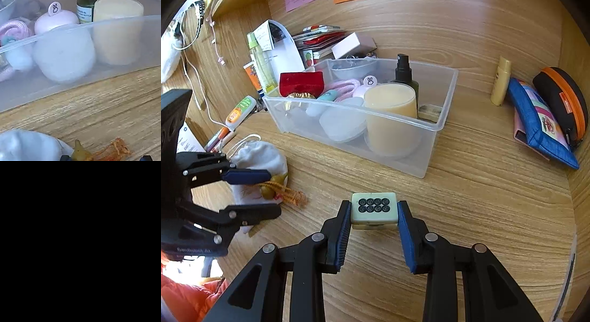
What's the distance from my viewpoint to point 41,136 in centimeters? In this image, the depth of point 41,136 is roughly 12.2 cm.
Which is farther out, point 39,113 or point 132,159? Comparing how far point 39,113 and point 132,159 are from the camera, the farther is point 39,113.
Is the distance from the camera to point 7,20 greater than the distance to point 53,139? Yes
Nearer to camera: point 24,8, or point 31,108? Out of point 24,8 and point 31,108, closest to the camera is point 31,108.
Please compute the straight-line distance between point 24,8 and point 53,139. (in centimeters) The straight-line distance between point 24,8 and point 53,139 is 22.0 cm.
